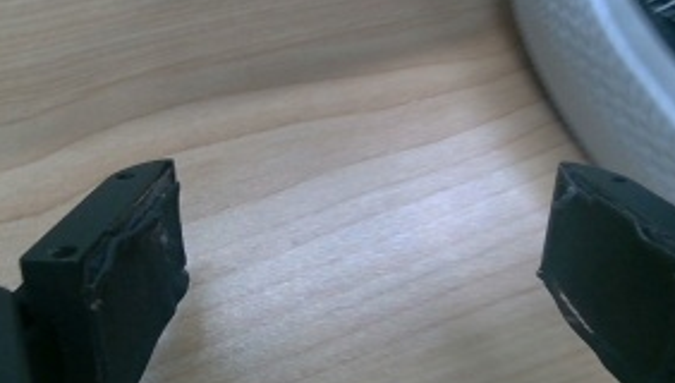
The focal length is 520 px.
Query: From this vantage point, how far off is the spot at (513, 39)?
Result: approx. 0.161 m
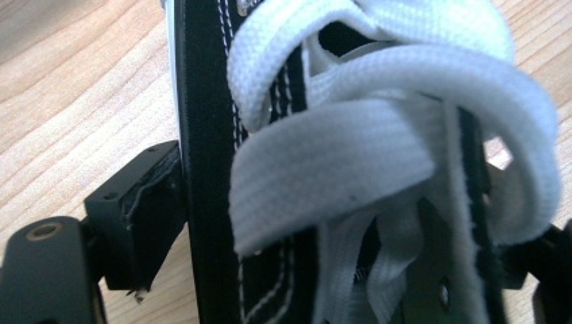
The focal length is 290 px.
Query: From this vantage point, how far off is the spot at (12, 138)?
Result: approx. 0.112 m
